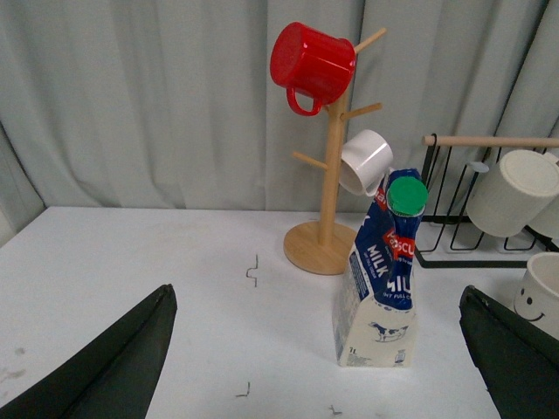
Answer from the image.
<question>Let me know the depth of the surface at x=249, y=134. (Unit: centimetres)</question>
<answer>About 53.6 centimetres from the camera.</answer>
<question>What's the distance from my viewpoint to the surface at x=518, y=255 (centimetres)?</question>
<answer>About 52.9 centimetres from the camera.</answer>
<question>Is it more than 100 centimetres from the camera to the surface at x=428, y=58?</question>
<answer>no</answer>
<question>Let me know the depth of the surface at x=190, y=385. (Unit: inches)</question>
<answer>Looks like 13.7 inches.</answer>
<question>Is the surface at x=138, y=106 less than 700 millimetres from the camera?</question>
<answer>yes</answer>
